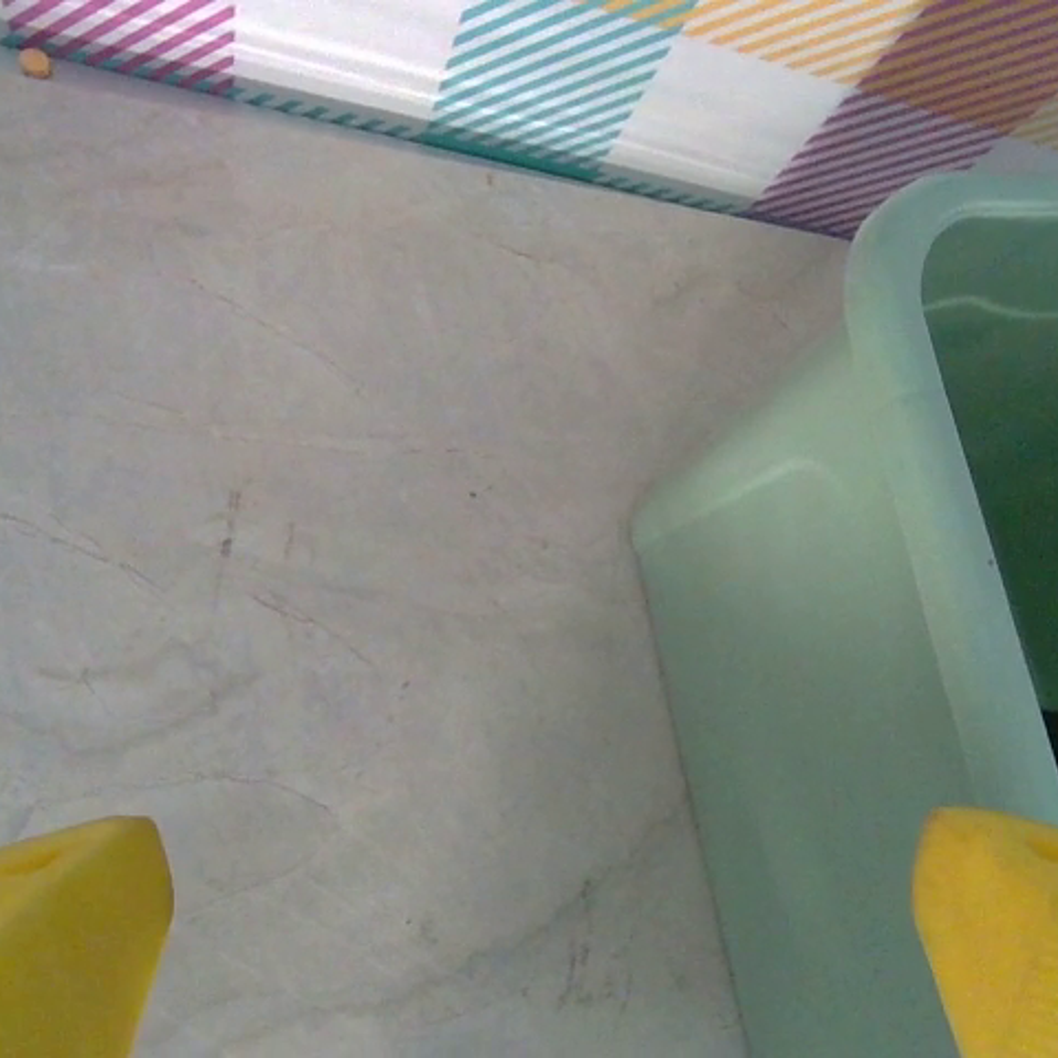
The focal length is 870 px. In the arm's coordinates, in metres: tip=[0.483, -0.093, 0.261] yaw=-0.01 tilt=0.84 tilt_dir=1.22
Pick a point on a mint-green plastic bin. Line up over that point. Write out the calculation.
Mint-green plastic bin: at (973, 523)
Spot straight below the gripper: (305, 835)
Gap right in the image ≈ 0.114 m
Gap up in the image ≈ 0.062 m
Image right, in the arm's axes = (cos(yaw), sin(yaw)) = (cos(-0.01), sin(-0.01)) = (1.000, -0.010)
Image up, in the arm's axes = (-sin(yaw), cos(yaw)) = (0.010, 1.000)
Move = gap right · image right + gap up · image up = 0.114 · (1.000, -0.010) + 0.062 · (0.010, 1.000) = (0.115, 0.061) m
Target = tip + move = (0.483, -0.093) + (0.115, 0.061) = (0.598, -0.032) m
Distance to move = √(0.115² + 0.061²) = 0.130 m
Lined up already (within 0.02 m)? 0.130 ≥ 0.02, so no
